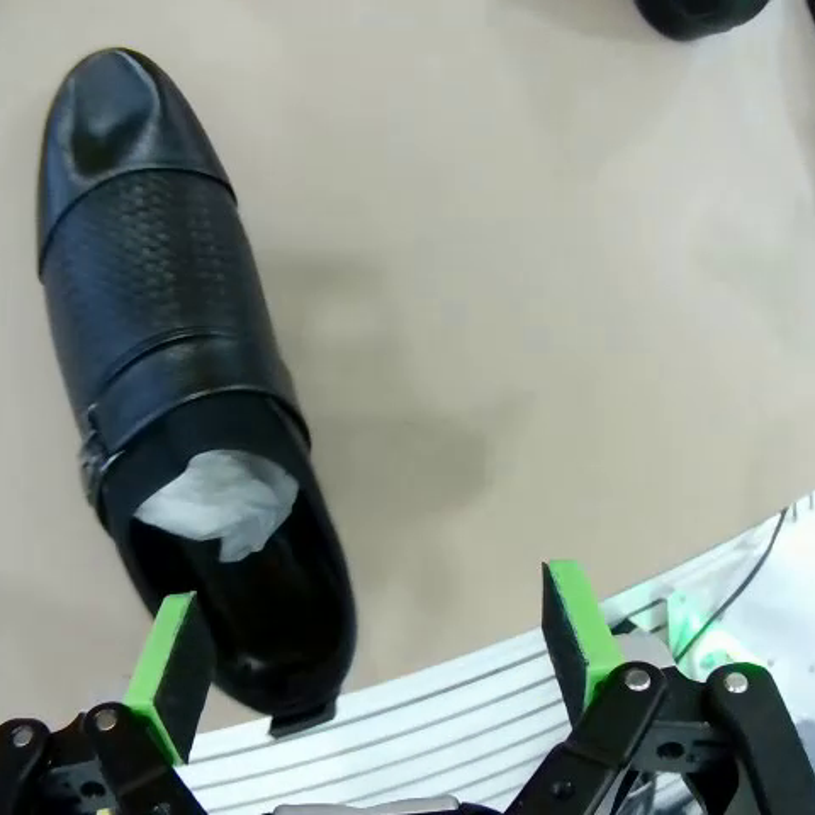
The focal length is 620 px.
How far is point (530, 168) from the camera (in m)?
0.279
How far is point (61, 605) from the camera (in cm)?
26.4
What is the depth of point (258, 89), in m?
0.248
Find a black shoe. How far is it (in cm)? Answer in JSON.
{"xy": [168, 357], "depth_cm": 18.3}
